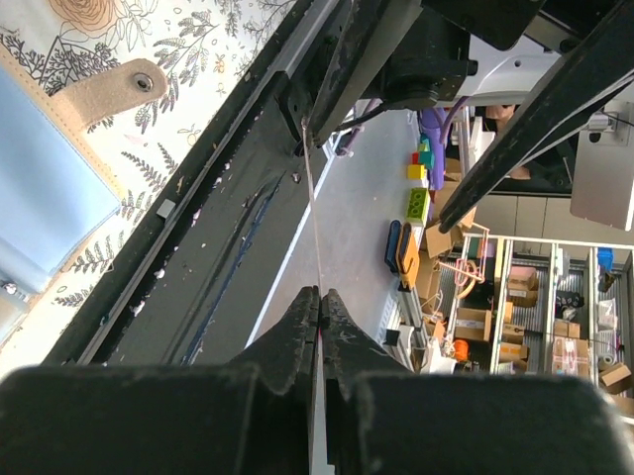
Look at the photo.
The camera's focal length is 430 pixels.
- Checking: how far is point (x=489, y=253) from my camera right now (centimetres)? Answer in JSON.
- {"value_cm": 406.9}
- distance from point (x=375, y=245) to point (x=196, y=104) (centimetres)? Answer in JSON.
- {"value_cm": 42.5}
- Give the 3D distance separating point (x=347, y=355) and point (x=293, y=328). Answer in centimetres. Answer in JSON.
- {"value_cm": 2.1}
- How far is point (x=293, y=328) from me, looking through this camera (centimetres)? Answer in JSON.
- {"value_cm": 10.2}
